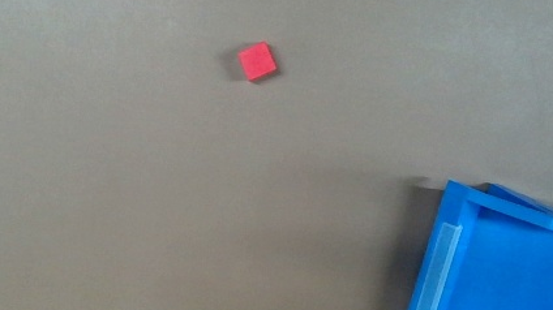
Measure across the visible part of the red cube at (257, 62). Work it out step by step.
True size: about 3.5 cm
Opposite edges: (251, 47), (263, 76)
Apparent size = sqrt((263 - 251)^2 + (76 - 47)^2) = 31 px
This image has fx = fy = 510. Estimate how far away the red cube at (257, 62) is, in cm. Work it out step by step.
Distance from the camera = focal length * true size / apparent size = 510 * 3.5 / 31 = 57.6 cm
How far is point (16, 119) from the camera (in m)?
0.62
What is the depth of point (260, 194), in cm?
63.1
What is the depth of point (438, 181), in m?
0.62
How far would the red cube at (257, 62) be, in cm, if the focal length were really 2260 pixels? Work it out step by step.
Distance from the camera = focal length * true size / apparent size = 2260 * 3.5 / 31 = 255.2 cm
